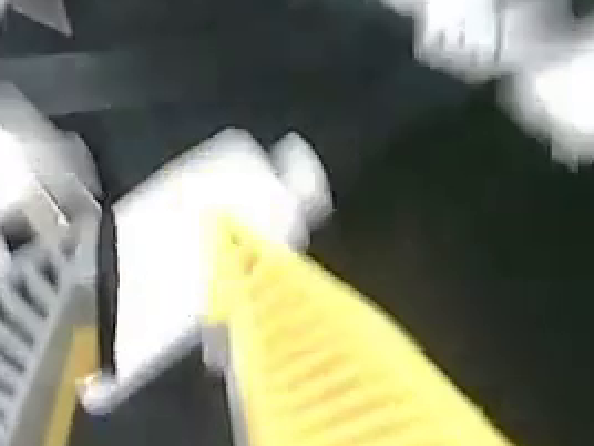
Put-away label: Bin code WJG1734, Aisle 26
- Check if the spot at pixel (375, 18) is closer to camera than the spot at pixel (377, 409). (Y/N)
= N.
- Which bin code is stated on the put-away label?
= WJG1734
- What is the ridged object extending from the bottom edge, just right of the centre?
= A yellow gripper finger
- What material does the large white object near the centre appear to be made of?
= It appears to be made of plastic.
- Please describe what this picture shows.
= A blurry close-up shows gripper fingers around a bright white object against a dark surface, with other pale objects at the upper right.
- Identify the one closer to the camera: the spot at pixel (80, 260) or the spot at pixel (464, 287).
= spot at pixel (80, 260)
- How much is the distance from the spot at pixel (322, 407) to the point at (570, 78)? Report lengths in inches. No need to be exact. Just the number.
= 5
- If I'm looking through this camera, how far away is the point at (570, 78)? Report lengths in inches. No need to be exact. Just the number.
= 8
